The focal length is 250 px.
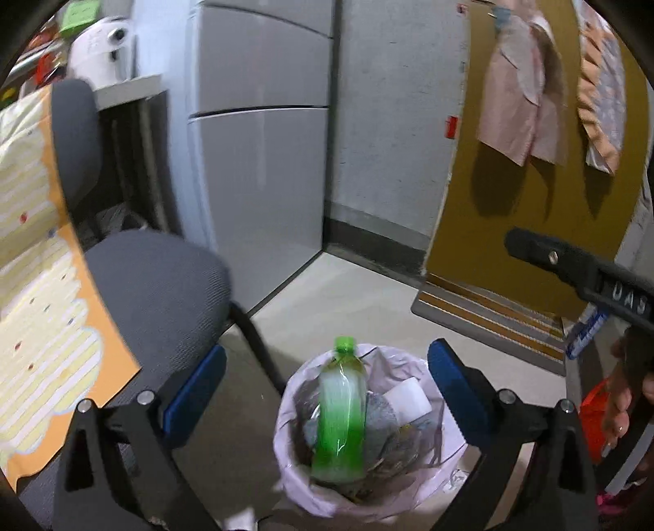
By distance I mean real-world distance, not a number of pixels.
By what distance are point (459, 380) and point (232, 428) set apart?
60.1cm

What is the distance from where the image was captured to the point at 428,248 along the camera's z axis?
84.8 cm

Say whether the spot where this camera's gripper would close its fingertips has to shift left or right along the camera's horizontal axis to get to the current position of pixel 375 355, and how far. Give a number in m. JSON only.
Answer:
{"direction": "right", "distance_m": 0.078}

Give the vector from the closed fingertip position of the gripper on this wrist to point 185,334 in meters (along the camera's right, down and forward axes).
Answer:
(-0.108, 0.010, 0.037)

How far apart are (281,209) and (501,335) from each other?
0.875 meters

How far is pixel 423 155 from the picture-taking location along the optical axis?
0.729 meters

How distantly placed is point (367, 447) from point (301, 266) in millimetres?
744

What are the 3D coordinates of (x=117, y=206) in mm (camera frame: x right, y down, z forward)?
(-662, -220, 575)

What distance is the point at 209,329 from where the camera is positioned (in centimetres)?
18.3

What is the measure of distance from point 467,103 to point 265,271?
2.602 ft

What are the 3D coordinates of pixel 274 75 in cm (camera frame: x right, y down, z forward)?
(-12.7, -49.6, 46.9)

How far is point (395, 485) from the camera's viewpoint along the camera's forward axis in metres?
0.254

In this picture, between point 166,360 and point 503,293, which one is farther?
point 503,293

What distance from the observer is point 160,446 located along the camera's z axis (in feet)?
0.148

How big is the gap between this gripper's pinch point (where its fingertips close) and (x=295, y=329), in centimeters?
65.2

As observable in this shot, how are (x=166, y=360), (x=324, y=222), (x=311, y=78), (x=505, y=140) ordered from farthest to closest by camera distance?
(x=324, y=222) → (x=311, y=78) → (x=505, y=140) → (x=166, y=360)

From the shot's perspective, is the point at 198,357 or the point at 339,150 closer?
the point at 198,357

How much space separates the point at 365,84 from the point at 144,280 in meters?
0.874

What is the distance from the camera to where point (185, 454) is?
420mm

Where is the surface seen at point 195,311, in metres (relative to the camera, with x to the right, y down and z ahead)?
(-0.107, 0.030, 0.186)

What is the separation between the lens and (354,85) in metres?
0.697

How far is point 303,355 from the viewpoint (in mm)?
690

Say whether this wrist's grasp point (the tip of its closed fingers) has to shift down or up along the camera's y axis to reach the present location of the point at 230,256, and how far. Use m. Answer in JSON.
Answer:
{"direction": "up", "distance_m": 0.084}

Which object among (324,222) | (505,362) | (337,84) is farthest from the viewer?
(324,222)

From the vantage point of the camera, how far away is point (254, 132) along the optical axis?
1.673 feet

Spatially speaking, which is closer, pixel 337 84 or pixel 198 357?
pixel 198 357

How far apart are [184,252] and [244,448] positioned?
47.9 centimetres
